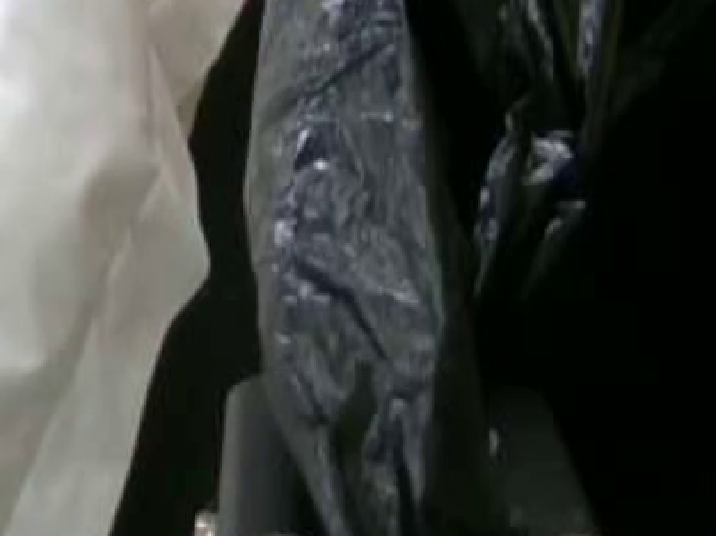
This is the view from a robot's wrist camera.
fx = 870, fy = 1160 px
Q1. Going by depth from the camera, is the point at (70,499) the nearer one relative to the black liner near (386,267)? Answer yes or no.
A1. No

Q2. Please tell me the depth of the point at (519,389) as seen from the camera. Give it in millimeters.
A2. 127

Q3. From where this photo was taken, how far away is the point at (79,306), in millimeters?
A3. 279

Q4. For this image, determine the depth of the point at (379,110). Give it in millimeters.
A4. 111

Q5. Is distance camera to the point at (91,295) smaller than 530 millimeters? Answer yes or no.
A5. Yes

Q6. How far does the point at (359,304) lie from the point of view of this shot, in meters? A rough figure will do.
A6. 0.10

